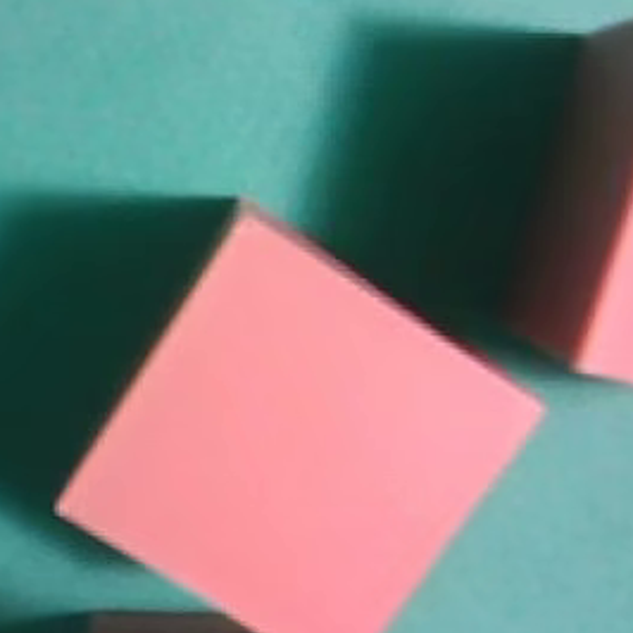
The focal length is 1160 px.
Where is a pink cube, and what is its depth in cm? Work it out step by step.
Location: (298, 439)
Edges: (147, 355), (445, 544)
Size in pixels = √((445 − 147)² + (544 − 355)²) = 353 px
Physical size ≈ 3.0 cm
Distance from the camera = focal length × physical size / size in pixels = 1160 × 3.0 / 353 = 9.9 cm
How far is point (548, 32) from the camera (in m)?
0.121
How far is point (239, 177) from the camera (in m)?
0.124
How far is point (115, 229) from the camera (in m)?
0.125
